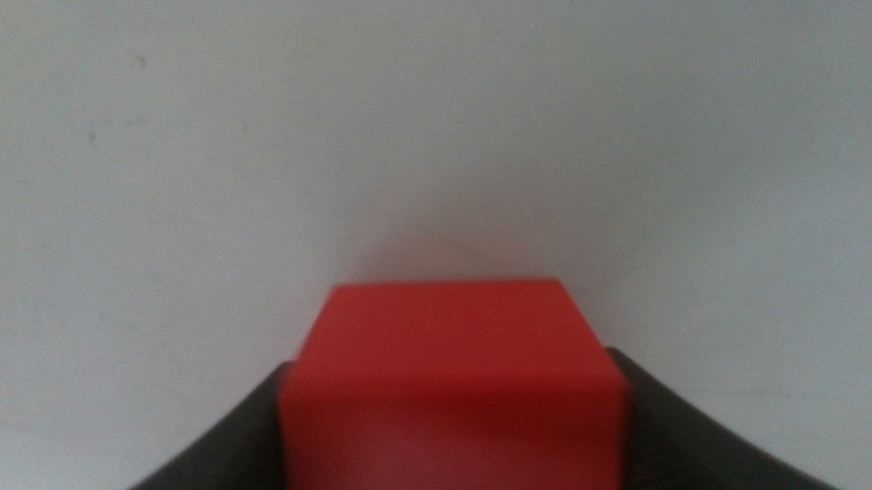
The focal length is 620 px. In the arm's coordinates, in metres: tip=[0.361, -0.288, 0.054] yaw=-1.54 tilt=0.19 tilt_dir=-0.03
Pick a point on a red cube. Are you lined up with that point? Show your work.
Red cube: at (454, 381)
Where the gripper would land: (462, 396)
Error right in the image ≈ -0.002 m
Error up in the image ≈ 0.011 m
Image right, in the arm's axes = (cos(yaw), sin(yaw)) = (cos(-1.54), sin(-1.54)) = (0.031, -1.000)
Image up, in the arm's axes = (-sin(yaw), cos(yaw)) = (1.000, 0.031)
Move = error right × image right + error up × image up = -0.002 × (0.031, -1.000) + 0.011 × (1.000, 0.031) = (0.011, 0.002) m
New position = tip + move = (0.361, -0.288) + (0.011, 0.002) = (0.372, -0.286) m
Distance to move = √(0.011² + 0.002²) = 0.011 m
Lined up (within 0.02 m)? 0.011 < 0.02, so yes
